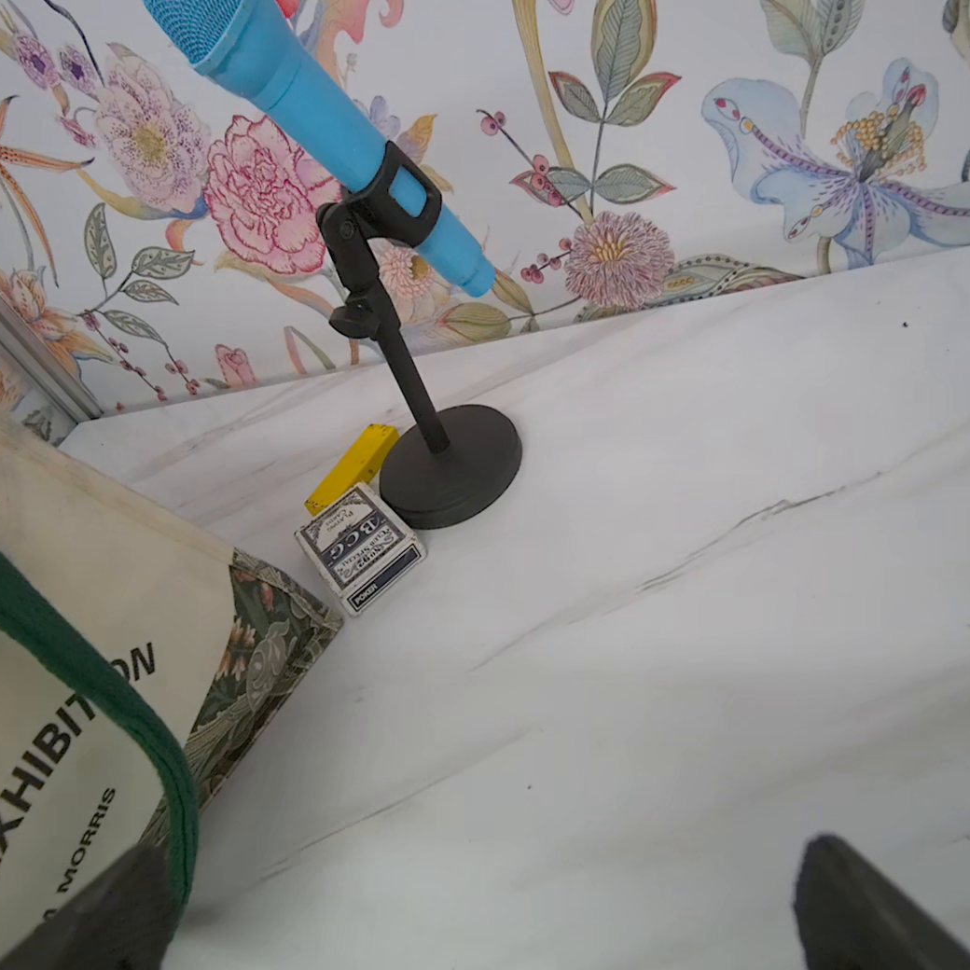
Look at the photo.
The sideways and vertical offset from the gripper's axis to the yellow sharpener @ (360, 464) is 3.7 inches to the left and 3.4 inches down.
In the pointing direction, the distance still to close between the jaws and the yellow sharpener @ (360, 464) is 16.0 inches.
